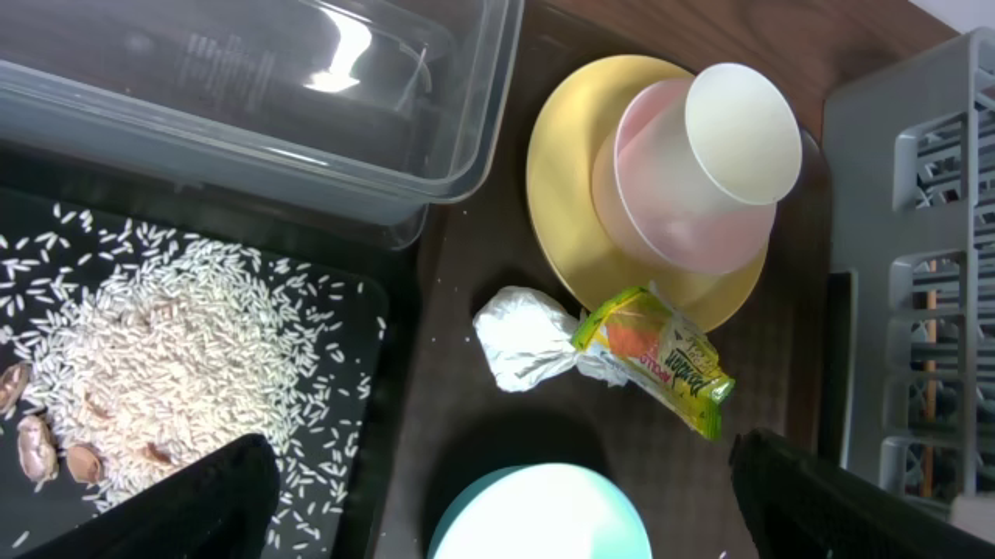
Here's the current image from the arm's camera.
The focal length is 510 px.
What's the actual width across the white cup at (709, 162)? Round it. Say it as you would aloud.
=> Nine centimetres.
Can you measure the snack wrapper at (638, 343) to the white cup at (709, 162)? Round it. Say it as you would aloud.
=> Ten centimetres.
